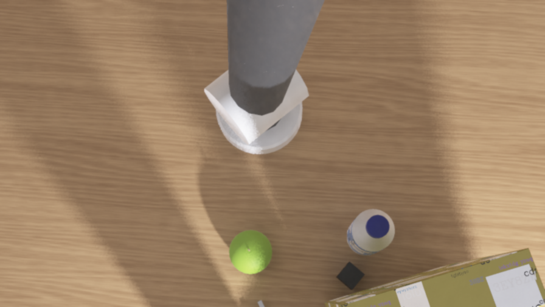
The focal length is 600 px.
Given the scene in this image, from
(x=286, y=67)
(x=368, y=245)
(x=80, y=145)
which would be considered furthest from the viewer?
(x=80, y=145)

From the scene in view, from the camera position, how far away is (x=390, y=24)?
3.327 ft

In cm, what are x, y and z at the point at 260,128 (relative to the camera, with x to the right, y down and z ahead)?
(-1.8, -3.5, 85.8)

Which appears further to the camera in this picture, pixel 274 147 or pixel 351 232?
pixel 274 147

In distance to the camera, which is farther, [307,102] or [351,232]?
[307,102]

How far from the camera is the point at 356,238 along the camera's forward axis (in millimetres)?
832

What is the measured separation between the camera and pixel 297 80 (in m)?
0.85

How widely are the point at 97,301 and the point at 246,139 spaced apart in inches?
13.56

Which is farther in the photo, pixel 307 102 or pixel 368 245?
pixel 307 102

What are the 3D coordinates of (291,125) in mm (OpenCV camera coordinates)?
(30, -44, 943)

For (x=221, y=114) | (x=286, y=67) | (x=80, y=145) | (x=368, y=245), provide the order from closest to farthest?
(x=286, y=67), (x=368, y=245), (x=221, y=114), (x=80, y=145)

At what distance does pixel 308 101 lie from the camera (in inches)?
38.88

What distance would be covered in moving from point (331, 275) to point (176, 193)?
0.903ft

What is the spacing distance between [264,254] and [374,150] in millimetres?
246

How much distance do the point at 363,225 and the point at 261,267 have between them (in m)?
0.17

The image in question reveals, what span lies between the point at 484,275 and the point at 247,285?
415mm

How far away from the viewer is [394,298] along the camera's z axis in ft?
1.97

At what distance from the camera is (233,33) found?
0.54 metres

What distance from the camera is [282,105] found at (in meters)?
0.85

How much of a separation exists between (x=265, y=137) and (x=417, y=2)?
1.163ft

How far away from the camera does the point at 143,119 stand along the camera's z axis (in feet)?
3.25

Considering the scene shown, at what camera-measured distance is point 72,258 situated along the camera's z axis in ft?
3.09

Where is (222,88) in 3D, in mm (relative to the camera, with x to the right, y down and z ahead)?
(-69, -91, 841)
